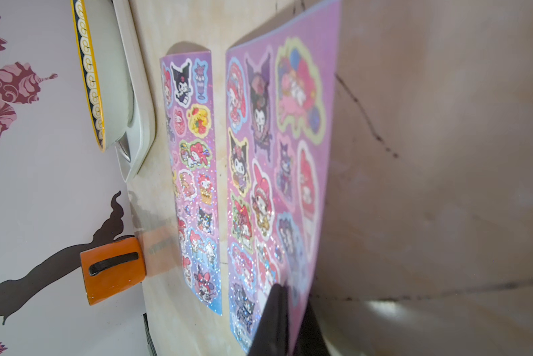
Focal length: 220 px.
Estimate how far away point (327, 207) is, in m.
0.08
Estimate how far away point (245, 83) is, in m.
0.10
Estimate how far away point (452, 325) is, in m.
0.05
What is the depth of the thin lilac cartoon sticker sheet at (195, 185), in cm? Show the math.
True size ≈ 16.7 cm
Edge pixels: (185, 53), (204, 303)
Size in the image = √((204 − 185)² + (303 − 53)²) = 251 px
Depth = focal length × true size ÷ size in the image = 220 × 16.7 ÷ 251 = 14.6 cm
